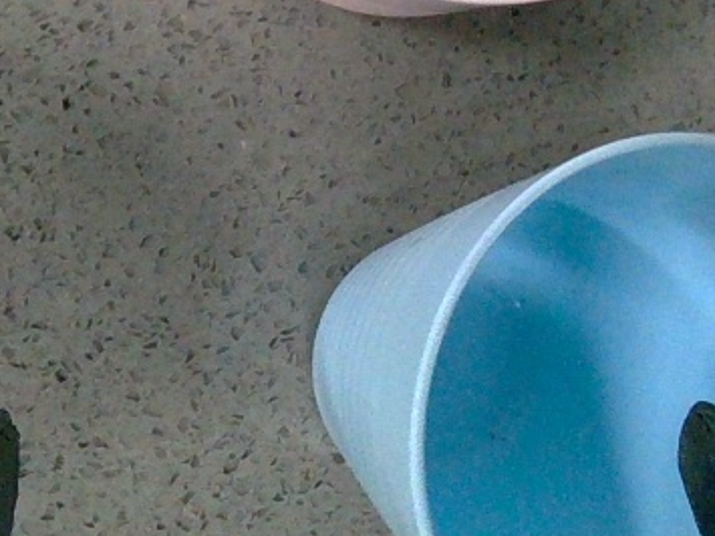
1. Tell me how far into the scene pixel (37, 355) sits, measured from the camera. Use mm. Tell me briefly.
The camera is separated from pixel (37, 355) by 154mm.
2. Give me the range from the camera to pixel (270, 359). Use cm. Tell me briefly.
Seen from the camera, pixel (270, 359) lies at a depth of 17.0cm.
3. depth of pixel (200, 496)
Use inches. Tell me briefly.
From where the picture was taken, pixel (200, 496) is about 6.5in away.
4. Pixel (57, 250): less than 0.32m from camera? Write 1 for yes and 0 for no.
1
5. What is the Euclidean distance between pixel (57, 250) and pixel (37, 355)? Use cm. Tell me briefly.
From pixel (57, 250) to pixel (37, 355) it is 2.1cm.
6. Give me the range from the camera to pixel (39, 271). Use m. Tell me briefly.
Looking through the camera, pixel (39, 271) is about 0.154m away.
